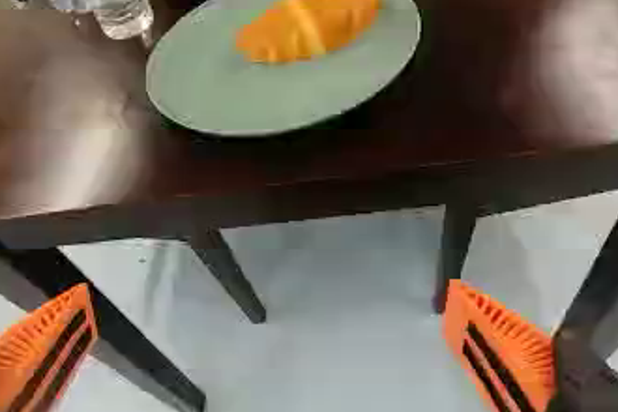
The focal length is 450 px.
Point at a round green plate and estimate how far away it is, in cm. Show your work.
Position in the image: (214, 87)
Edge pixels: (147, 86), (421, 21)
Size in pixels = sqrt((421 - 147)^2 + (86 - 21)^2) = 282 px
Actual size ≈ 24.7 cm
Distance = focal length * actual size / size in pixels = 450 * 24.7 / 282 = 39.4 cm
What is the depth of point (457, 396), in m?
0.842
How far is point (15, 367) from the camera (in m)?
0.131
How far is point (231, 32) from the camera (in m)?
0.454
